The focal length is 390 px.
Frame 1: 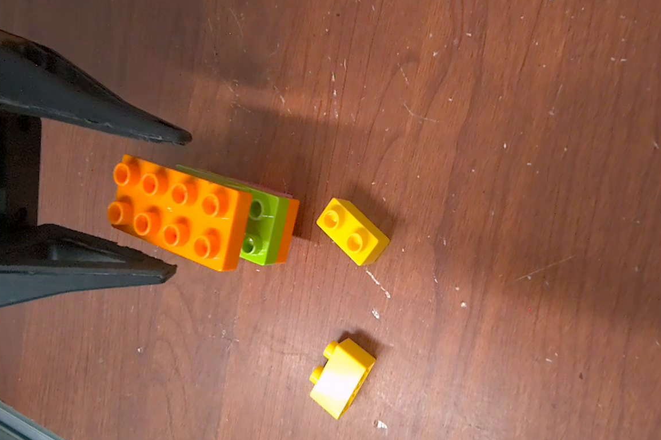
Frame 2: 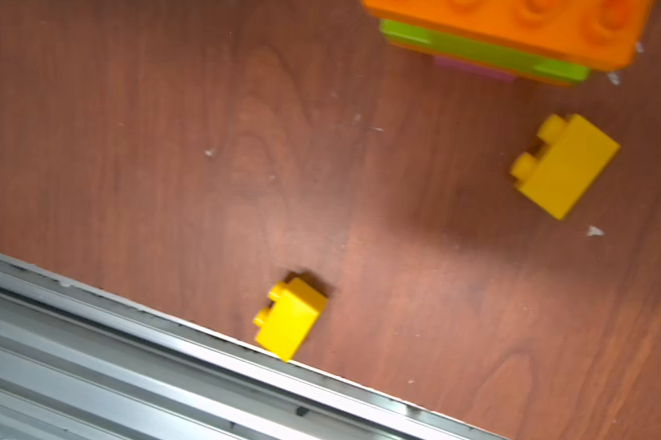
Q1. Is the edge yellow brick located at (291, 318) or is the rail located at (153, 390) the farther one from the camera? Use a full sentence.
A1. Between the edge yellow brick located at (291, 318) and the rail located at (153, 390), the greater distance from the camera belongs to the rail.

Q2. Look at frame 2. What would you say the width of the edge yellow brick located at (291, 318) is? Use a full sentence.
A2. The true width of the edge yellow brick located at (291, 318) is 0.8 inches.

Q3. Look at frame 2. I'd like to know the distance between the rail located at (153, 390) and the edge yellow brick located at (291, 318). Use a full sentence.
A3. The segment joining the rail located at (153, 390) and the edge yellow brick located at (291, 318) has a length of 4.0 inches.

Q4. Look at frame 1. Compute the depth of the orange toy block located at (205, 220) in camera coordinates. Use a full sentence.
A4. Seen from the camera, the orange toy block located at (205, 220) lies at a depth of 6.3 inches.

